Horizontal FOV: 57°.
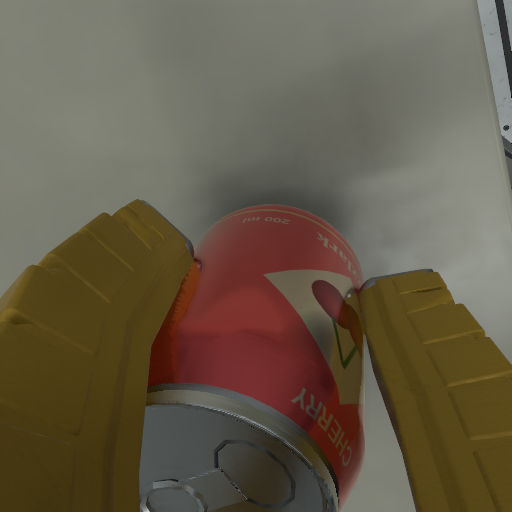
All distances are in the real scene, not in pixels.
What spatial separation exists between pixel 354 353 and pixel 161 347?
4.3 cm

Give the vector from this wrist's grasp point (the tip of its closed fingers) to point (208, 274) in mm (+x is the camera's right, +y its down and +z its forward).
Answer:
(-11, -18, -26)

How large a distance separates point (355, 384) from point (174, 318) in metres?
0.040

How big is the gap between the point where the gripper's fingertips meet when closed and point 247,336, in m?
0.048

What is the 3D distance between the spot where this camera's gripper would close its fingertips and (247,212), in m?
0.036

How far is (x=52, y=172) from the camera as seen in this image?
203 mm

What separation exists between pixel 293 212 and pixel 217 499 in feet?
0.262

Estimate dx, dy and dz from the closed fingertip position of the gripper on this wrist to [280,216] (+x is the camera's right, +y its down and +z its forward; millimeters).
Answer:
(7, -34, 2)

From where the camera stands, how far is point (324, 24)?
151 millimetres

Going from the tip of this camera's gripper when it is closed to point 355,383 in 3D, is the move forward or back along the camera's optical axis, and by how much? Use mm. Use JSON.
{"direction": "back", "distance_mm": 37}

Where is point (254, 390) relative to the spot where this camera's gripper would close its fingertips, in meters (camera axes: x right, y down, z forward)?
(-0.001, 0.000, -0.054)

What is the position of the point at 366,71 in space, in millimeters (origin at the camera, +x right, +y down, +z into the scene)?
(36, -61, 155)

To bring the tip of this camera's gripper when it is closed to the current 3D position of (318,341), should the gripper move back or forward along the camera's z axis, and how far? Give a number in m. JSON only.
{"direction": "back", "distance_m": 0.040}

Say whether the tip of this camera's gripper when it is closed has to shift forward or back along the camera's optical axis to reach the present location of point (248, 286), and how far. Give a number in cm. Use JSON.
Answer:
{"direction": "back", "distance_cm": 3.3}

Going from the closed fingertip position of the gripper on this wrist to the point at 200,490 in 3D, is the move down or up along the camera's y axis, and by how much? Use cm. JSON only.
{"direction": "down", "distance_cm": 2.2}

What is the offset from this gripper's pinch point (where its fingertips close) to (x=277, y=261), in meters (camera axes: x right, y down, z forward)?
(0.005, -0.021, -0.022)

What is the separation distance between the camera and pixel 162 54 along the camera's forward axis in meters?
0.169

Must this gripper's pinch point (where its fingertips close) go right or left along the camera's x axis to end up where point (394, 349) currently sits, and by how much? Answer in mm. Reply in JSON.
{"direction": "right", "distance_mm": 29}

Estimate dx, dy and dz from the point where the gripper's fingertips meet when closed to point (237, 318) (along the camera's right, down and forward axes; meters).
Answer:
(-0.004, -0.011, -0.044)

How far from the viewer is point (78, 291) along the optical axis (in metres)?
0.074
